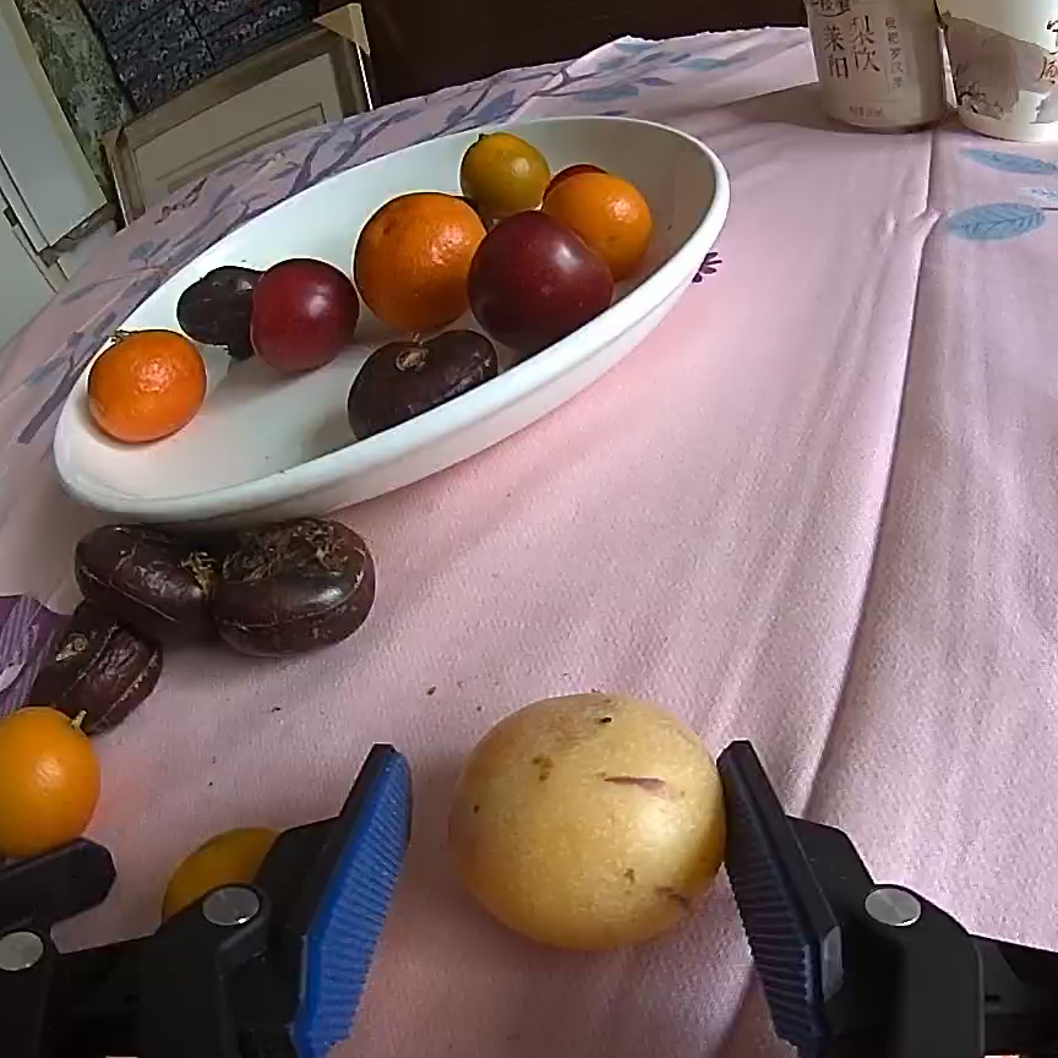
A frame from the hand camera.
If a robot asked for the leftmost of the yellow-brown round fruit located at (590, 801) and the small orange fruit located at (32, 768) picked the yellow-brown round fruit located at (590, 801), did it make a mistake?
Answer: Yes
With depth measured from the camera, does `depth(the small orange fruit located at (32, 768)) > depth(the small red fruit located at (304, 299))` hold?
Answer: No
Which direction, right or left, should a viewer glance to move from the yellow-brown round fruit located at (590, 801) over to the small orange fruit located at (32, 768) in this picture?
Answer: Left
